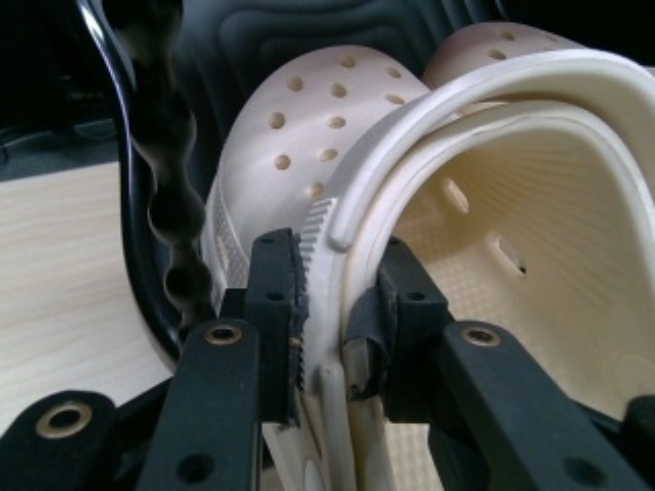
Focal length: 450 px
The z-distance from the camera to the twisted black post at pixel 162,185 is 0.12 m.
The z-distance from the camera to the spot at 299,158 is 0.14 m.
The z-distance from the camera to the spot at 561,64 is 0.09 m.
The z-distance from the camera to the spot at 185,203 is 0.12 m.
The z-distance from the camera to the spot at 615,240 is 0.12 m.
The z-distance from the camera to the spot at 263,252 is 0.09 m.
